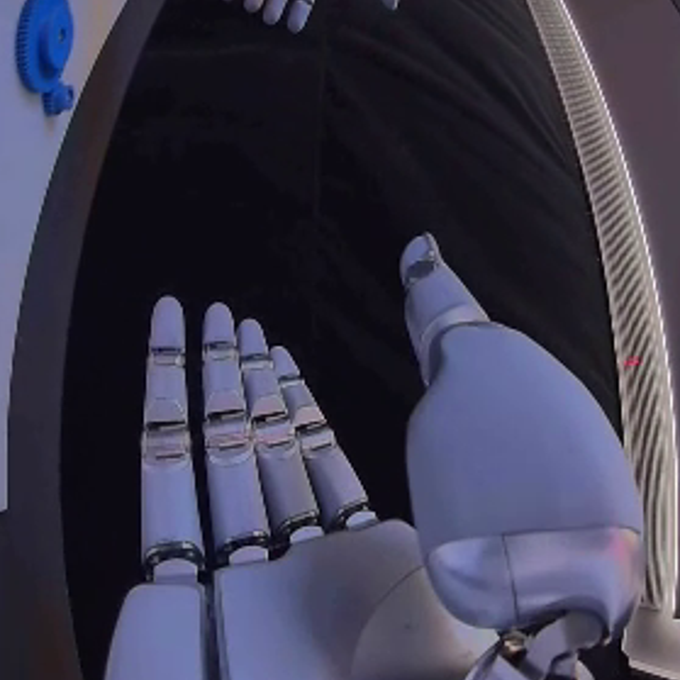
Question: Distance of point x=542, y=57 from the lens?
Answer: ~1.490 metres

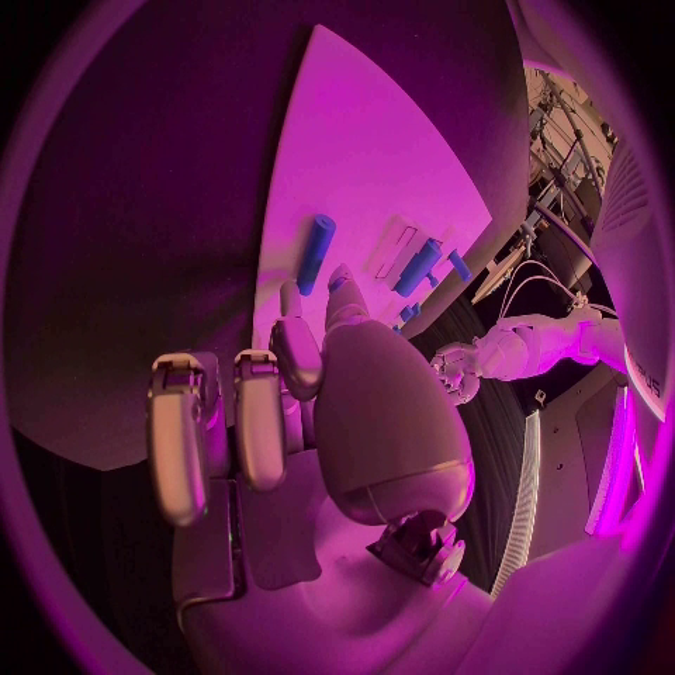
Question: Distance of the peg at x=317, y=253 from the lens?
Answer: ~0.118 metres

